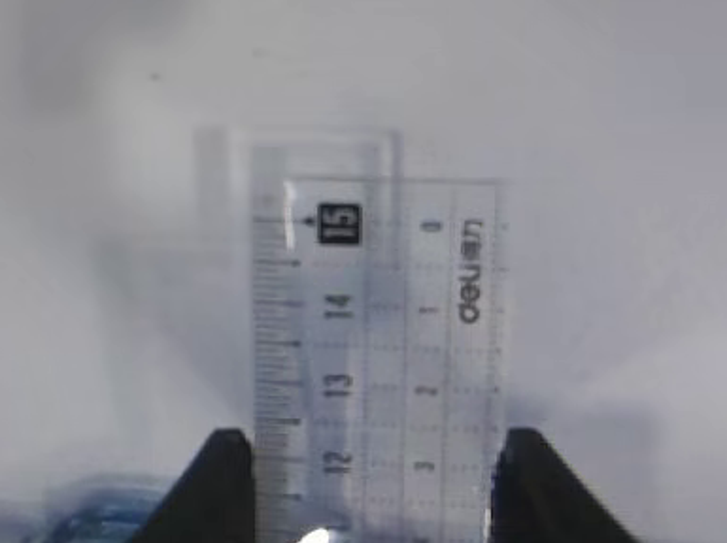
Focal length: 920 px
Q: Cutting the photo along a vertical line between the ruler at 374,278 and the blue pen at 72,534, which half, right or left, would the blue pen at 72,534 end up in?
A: Left.
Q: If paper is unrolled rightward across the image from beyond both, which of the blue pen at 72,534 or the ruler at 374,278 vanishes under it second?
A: The ruler.
